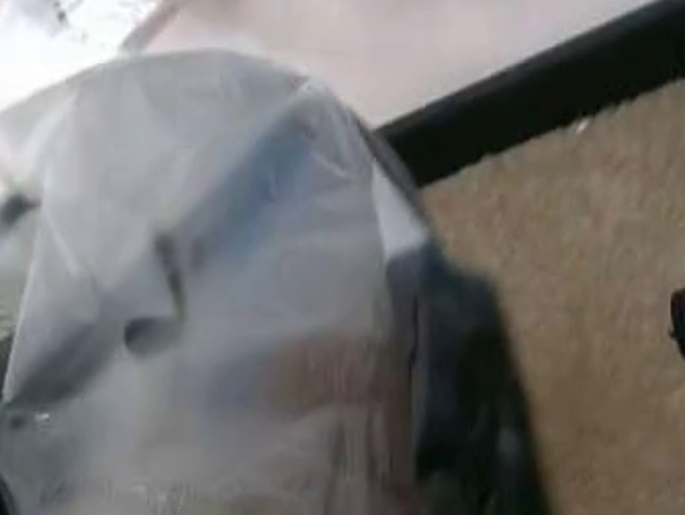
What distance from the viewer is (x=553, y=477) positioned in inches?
14.59

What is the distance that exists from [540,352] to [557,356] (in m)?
0.010

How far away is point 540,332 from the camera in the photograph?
0.414 meters

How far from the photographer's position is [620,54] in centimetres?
43.4

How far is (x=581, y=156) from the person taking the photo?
1.495ft

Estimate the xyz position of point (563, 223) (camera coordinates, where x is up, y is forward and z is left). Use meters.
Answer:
(0.016, 0.440, -0.144)

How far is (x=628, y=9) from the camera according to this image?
420 mm

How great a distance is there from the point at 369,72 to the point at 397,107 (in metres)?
0.031

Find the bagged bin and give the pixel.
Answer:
(225, 415)

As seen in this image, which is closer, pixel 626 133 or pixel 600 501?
pixel 600 501

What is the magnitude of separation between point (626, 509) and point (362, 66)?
264 mm

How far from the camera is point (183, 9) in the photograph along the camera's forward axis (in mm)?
430

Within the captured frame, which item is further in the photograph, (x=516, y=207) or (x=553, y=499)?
(x=516, y=207)

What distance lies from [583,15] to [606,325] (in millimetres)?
147

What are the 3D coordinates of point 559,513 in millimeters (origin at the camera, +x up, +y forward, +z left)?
(-105, 359, -118)

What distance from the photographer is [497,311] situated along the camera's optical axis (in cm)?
43.6

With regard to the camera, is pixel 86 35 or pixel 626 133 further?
pixel 626 133

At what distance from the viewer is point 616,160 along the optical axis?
0.441m
